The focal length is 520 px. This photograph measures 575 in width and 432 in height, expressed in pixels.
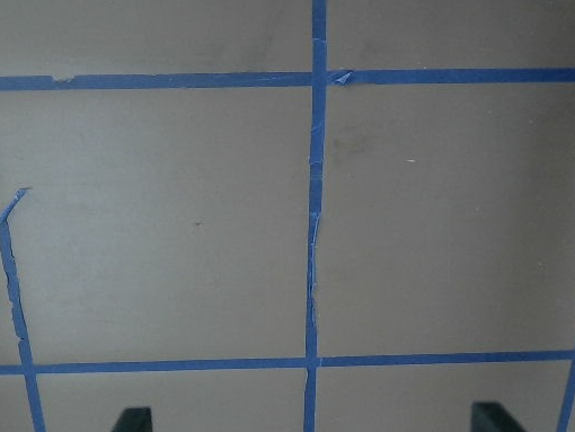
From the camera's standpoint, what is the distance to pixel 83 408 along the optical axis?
0.452m

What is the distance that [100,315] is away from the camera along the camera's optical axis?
42.5cm

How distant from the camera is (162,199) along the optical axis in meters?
0.398

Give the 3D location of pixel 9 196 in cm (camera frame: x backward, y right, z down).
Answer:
(-38.8, -21.0, -1.5)

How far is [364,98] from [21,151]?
0.254 m

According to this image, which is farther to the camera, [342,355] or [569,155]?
[342,355]

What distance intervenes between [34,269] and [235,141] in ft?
0.624

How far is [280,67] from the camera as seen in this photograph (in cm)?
37.3

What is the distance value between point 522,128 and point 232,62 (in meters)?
0.220

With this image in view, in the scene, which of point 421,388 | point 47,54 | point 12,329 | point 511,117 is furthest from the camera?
point 421,388

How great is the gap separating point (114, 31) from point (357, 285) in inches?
10.47

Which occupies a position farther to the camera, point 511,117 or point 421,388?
point 421,388

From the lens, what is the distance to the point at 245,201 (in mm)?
403

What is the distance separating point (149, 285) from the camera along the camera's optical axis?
0.420m

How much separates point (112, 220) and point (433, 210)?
25.0 centimetres

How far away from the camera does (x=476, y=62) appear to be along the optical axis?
381 mm

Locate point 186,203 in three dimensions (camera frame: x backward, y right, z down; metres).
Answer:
(-0.400, -0.077, -0.010)

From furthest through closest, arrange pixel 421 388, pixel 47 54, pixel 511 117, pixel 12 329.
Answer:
pixel 421 388 → pixel 12 329 → pixel 511 117 → pixel 47 54

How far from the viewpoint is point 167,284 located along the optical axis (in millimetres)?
420

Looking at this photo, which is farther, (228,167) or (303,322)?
(303,322)

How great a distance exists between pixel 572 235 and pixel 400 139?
16.7cm

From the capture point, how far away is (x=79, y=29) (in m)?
0.356

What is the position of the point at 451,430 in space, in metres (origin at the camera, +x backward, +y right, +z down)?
(-0.486, 0.152, 0.199)
